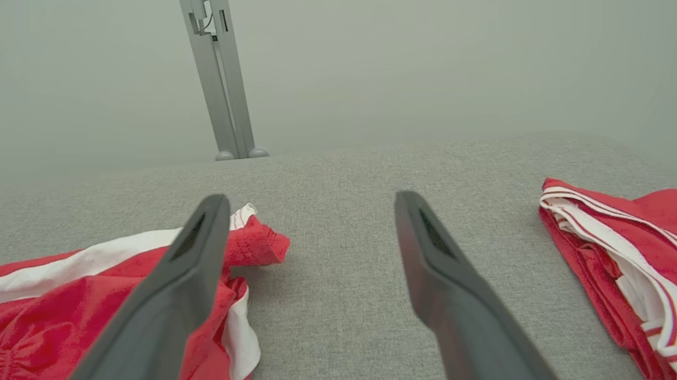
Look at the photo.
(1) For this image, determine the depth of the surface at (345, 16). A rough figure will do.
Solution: approx. 68 cm
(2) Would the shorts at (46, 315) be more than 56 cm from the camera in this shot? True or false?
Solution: false
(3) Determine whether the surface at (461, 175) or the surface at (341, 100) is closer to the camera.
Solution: the surface at (461, 175)
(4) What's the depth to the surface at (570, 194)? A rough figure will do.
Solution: approx. 33 cm
